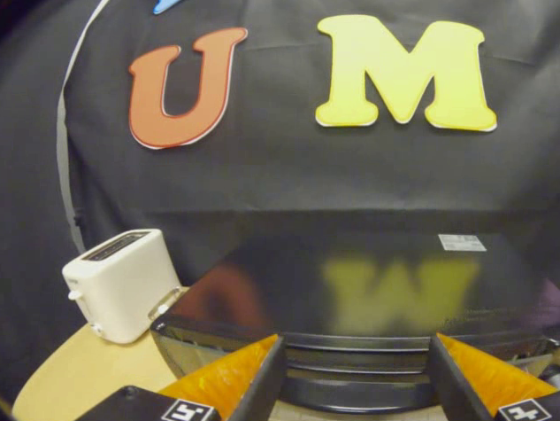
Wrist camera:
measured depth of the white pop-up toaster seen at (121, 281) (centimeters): 40
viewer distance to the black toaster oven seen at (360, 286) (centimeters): 20
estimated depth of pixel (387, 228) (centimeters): 48
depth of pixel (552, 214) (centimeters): 37
